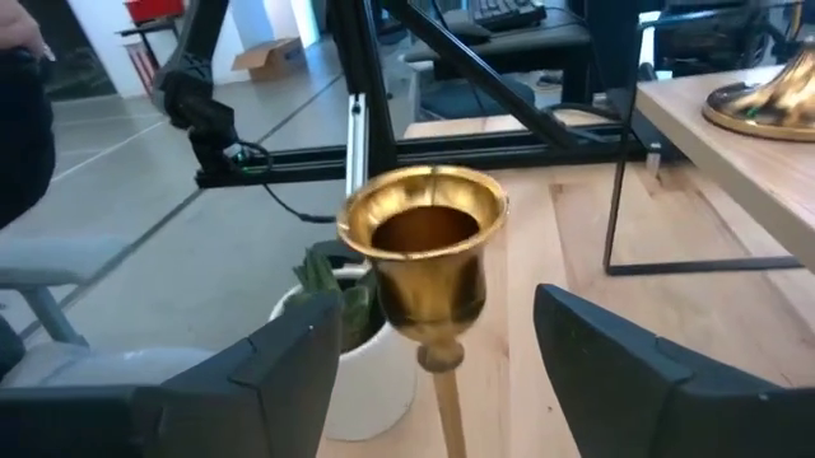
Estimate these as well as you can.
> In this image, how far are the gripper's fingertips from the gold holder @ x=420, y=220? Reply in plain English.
The gold holder @ x=420, y=220 lies roughly 0.027 m from the fingertips.
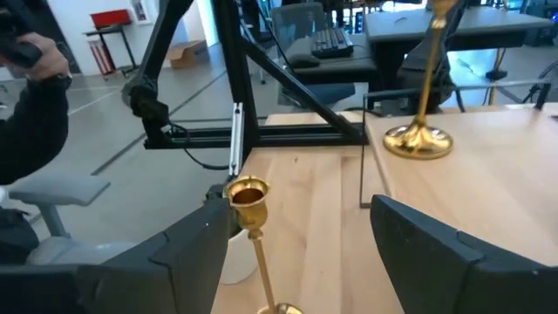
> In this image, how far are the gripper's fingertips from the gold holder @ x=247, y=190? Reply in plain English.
The gold holder @ x=247, y=190 lies roughly 0.095 m from the fingertips.
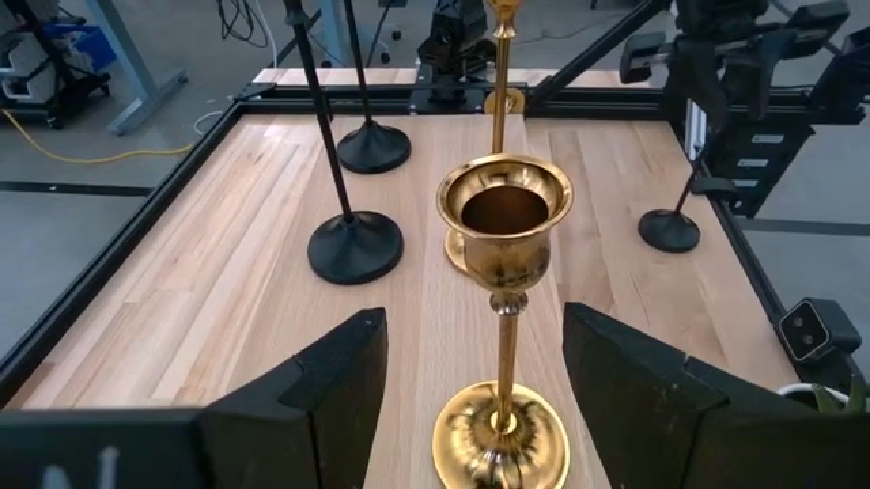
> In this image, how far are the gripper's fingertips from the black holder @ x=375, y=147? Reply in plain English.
The black holder @ x=375, y=147 lies roughly 0.313 m from the fingertips.
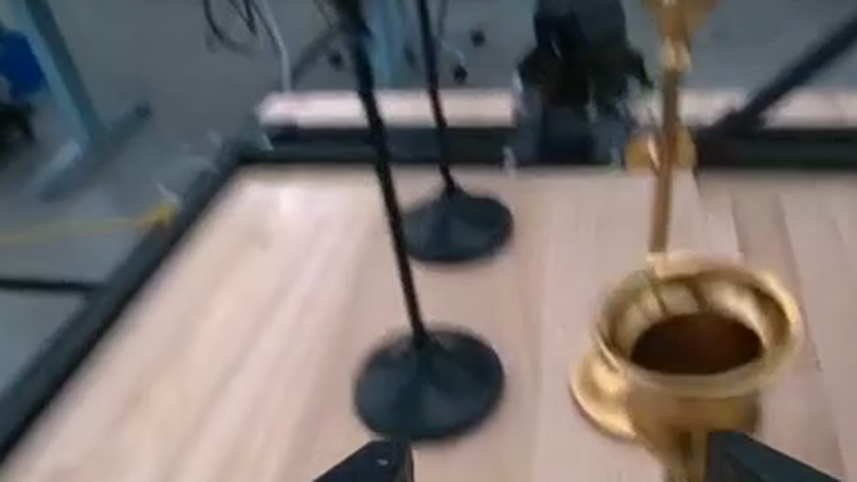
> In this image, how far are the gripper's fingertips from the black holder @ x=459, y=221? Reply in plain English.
The black holder @ x=459, y=221 lies roughly 0.320 m from the fingertips.
